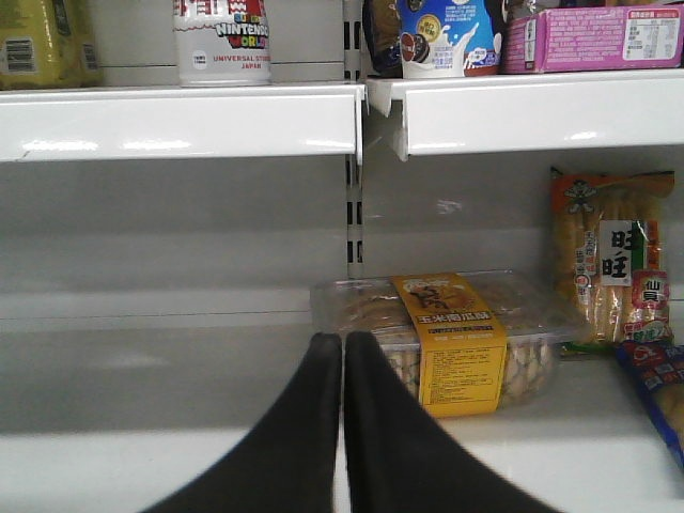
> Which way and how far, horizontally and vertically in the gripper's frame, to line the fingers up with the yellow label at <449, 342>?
You'd move 0.089 metres right and 0.164 metres down.
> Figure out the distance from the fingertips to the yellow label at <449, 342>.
I'd put it at 0.329 metres.
